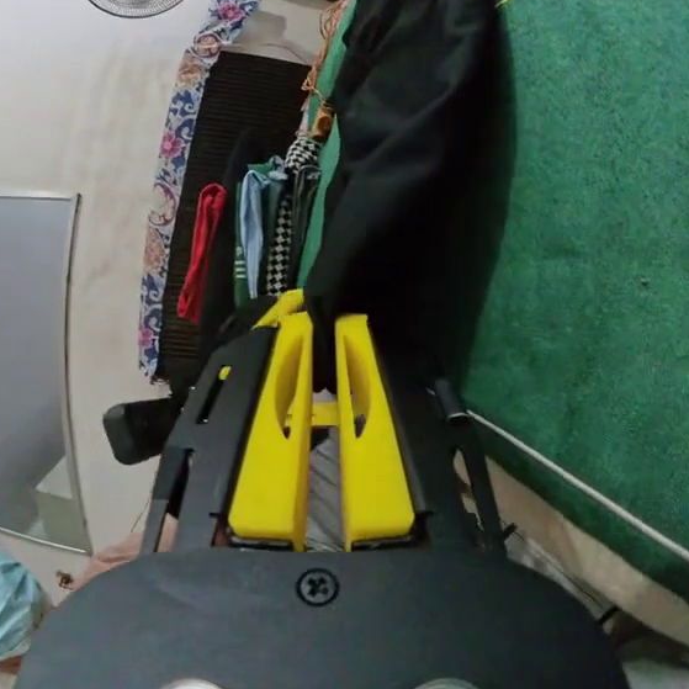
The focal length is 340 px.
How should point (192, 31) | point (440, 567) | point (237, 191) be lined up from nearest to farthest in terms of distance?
point (440, 567), point (237, 191), point (192, 31)

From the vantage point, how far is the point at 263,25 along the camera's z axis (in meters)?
1.077

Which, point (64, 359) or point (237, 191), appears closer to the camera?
point (237, 191)

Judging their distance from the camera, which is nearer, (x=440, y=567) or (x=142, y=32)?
(x=440, y=567)

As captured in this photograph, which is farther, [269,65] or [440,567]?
[269,65]

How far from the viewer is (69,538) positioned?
1.445m

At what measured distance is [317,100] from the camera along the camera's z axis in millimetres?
821

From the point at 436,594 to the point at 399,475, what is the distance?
28mm

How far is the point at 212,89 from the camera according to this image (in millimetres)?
1038

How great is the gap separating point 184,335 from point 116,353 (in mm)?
358

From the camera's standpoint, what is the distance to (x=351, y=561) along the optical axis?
50 millimetres

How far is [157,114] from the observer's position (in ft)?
3.561

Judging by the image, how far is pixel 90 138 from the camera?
1026mm

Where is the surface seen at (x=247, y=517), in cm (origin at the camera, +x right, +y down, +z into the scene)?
(-1.9, 3.4, 6.2)

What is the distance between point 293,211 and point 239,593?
2.656 feet

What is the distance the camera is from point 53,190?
103.5 centimetres

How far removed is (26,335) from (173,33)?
1486mm

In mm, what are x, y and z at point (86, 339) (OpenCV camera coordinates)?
(-1123, -6, 1256)

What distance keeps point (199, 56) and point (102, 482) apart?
2.016 meters

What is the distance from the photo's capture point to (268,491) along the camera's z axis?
0.067 metres

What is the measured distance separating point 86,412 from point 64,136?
1243 mm

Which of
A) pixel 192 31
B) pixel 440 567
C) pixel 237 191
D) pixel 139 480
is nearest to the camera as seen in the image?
pixel 440 567

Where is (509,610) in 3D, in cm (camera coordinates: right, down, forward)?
(2.7, 4.3, 4.2)
